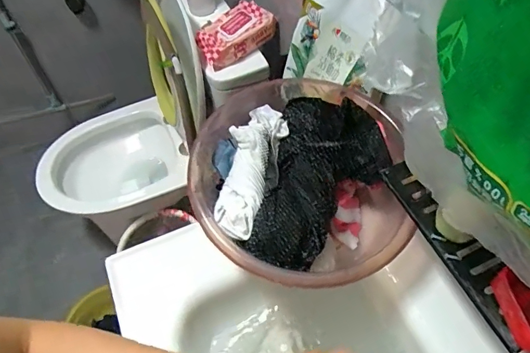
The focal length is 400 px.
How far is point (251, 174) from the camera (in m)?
0.568
